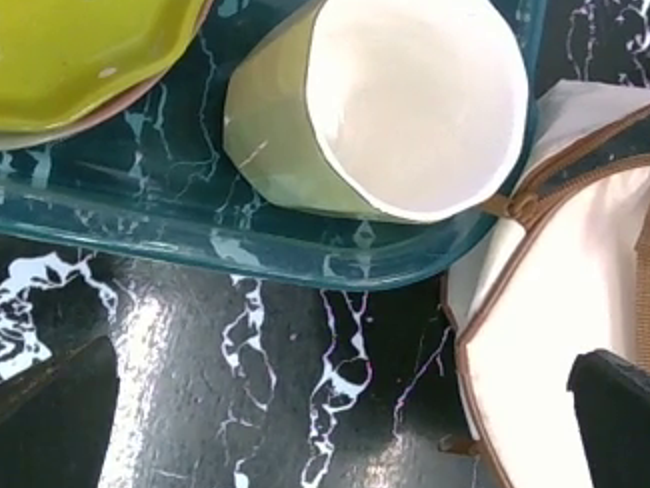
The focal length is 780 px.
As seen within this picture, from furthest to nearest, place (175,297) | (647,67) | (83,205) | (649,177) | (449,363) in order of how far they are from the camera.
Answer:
1. (647,67)
2. (449,363)
3. (175,297)
4. (649,177)
5. (83,205)

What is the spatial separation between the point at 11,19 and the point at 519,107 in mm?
181

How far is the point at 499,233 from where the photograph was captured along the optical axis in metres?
0.283

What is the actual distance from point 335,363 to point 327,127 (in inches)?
6.09

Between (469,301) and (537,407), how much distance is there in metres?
0.046

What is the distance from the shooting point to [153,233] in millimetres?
242

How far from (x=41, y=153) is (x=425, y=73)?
15.2cm

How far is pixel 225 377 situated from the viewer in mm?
337

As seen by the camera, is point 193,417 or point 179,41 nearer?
point 179,41

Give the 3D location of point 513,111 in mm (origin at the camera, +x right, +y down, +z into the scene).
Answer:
(64, -45, 262)

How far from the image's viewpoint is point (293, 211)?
329 millimetres

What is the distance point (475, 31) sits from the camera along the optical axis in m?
0.257

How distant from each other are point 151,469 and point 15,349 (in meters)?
0.073

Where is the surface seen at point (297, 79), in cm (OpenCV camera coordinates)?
(-0.8, -4.9, 23.4)

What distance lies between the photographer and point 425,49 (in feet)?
0.833

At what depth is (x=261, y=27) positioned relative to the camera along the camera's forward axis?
0.344m

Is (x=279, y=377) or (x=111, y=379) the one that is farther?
(x=279, y=377)

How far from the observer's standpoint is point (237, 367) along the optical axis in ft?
1.112

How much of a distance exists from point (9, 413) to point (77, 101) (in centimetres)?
19.7

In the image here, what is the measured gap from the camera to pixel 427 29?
0.827 ft

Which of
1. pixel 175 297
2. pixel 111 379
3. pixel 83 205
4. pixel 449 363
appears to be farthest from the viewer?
pixel 449 363

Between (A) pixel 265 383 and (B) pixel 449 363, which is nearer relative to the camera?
(A) pixel 265 383

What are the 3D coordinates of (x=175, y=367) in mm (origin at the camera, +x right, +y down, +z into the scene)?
(-62, 51, 327)
